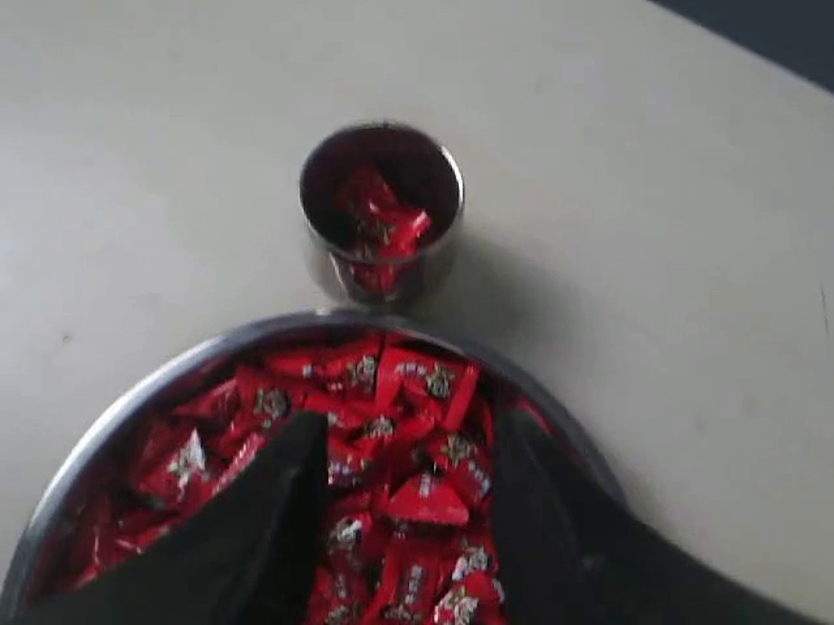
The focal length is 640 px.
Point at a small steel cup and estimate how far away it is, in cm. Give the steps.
Location: (418, 168)
Edge pixels: (381, 123), (381, 305)
Apparent size = 305 - 123 = 182 px
Actual size ~ 7.7 cm
Depth = focal length * actual size / apparent size = 640 * 7.7 / 182 = 27.1 cm
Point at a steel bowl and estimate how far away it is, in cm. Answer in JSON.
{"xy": [196, 370], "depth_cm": 25.9}
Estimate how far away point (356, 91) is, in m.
0.36
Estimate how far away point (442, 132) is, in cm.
35.0
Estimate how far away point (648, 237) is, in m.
0.33
